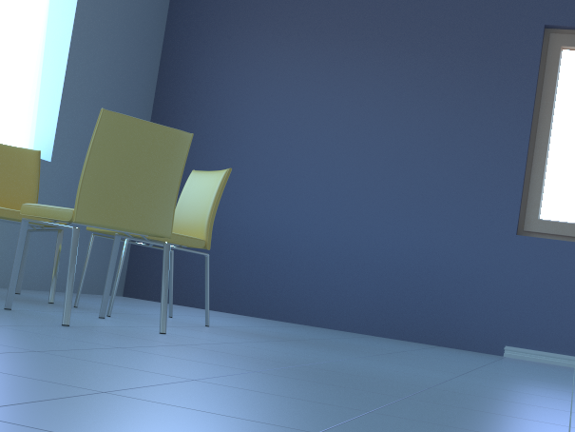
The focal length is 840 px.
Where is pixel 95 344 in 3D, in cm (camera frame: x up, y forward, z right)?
(-34, 226, -50)

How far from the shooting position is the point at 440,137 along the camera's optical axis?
16.6ft

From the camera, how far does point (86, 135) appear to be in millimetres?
5073

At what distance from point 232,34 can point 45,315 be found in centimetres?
304

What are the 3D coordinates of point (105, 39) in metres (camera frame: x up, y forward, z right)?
(1.04, 5.15, -1.07)

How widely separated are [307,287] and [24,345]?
10.8ft

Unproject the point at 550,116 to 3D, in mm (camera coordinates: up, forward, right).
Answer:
(590, 4909, 1557)

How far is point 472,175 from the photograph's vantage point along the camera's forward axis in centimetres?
497

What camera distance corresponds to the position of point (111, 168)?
2812 millimetres

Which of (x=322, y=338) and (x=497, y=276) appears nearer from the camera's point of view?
(x=322, y=338)

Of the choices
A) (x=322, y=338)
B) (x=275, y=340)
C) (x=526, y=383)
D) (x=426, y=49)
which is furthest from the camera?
(x=426, y=49)

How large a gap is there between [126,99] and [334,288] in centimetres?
177

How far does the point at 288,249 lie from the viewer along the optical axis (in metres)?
5.30

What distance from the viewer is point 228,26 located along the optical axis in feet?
18.5

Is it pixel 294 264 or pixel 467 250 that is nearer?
pixel 467 250

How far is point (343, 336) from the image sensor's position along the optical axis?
4.51 meters

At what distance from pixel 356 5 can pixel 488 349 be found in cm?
229

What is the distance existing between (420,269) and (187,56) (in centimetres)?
212

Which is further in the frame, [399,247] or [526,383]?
[399,247]

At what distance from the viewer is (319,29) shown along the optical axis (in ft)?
17.8

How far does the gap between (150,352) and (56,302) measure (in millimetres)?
1848

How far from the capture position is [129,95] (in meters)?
5.47

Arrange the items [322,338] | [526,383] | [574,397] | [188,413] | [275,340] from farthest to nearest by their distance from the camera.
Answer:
1. [322,338]
2. [275,340]
3. [526,383]
4. [574,397]
5. [188,413]
